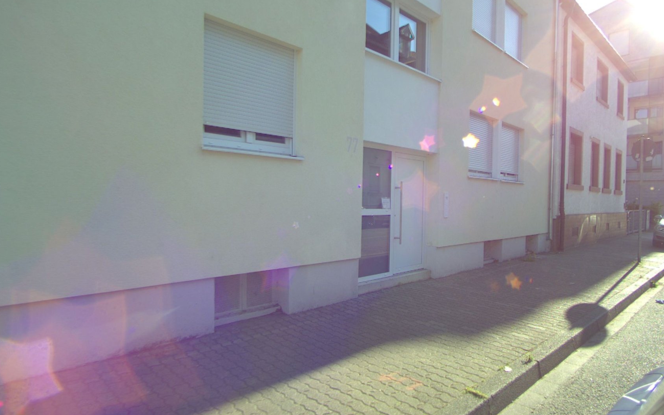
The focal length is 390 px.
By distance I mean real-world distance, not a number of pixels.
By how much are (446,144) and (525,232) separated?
4.22 m

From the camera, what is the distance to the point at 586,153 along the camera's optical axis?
1294cm

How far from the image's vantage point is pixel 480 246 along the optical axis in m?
8.22

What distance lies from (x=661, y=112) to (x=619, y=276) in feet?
123

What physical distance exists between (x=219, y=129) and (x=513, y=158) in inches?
302

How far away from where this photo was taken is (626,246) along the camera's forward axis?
12764 mm

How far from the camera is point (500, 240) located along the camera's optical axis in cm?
914

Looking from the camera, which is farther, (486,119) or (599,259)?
(599,259)

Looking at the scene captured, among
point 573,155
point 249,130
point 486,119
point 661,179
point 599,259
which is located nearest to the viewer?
point 249,130

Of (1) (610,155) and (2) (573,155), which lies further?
(1) (610,155)

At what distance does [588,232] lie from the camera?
13.2m

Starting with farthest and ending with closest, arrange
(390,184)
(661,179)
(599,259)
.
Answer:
(661,179) > (599,259) > (390,184)

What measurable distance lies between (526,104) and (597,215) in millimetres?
6852

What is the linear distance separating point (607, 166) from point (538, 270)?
9.84 m

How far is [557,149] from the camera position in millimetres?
11013

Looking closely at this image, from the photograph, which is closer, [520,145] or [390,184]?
[390,184]

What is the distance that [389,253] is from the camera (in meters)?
6.37

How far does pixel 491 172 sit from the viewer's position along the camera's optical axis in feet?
28.7

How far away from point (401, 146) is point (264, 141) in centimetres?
275

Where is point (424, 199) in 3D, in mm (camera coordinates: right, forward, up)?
(1685, 7108, 135)

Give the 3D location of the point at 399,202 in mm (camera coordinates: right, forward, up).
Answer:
(1132, 6563, 81)

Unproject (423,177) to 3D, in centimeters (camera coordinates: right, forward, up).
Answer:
(164, 704, 52)

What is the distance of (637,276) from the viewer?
7.63m
